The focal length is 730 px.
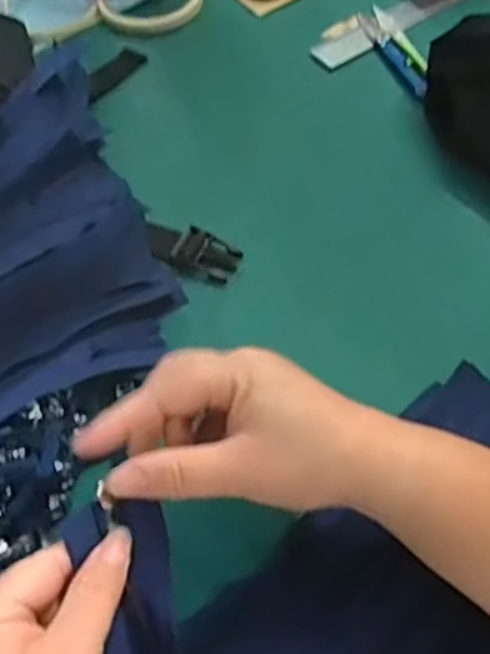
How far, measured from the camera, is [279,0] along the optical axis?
2.074ft

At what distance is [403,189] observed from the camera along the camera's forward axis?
51.4cm

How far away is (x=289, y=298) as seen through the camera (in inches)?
19.07

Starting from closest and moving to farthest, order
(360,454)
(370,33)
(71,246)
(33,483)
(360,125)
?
(360,454), (33,483), (71,246), (360,125), (370,33)

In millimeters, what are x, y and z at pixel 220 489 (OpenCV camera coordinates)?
(-10, 68, 315)

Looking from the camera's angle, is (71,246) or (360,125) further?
(360,125)

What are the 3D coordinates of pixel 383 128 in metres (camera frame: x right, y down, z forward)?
(0.105, -0.151, 0.542)

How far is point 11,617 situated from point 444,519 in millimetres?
177

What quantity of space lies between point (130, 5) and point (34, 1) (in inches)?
3.30

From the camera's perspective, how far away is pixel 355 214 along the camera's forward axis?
19.96 inches

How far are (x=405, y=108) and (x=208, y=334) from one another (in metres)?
0.240

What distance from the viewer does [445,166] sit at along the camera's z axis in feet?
1.690

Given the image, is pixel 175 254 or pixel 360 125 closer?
pixel 175 254

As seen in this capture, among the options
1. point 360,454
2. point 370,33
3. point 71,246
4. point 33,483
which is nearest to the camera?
point 360,454

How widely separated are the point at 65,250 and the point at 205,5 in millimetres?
304

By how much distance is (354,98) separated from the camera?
1.849ft

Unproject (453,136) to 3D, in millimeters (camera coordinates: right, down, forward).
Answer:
(150, -138, 512)

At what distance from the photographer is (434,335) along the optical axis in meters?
0.462

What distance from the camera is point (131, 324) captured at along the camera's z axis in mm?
462

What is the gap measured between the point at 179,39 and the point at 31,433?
1.229 feet

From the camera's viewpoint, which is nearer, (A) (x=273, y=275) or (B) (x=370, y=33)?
(A) (x=273, y=275)

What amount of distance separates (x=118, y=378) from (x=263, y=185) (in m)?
0.182

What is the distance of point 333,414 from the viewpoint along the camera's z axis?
1.063 ft
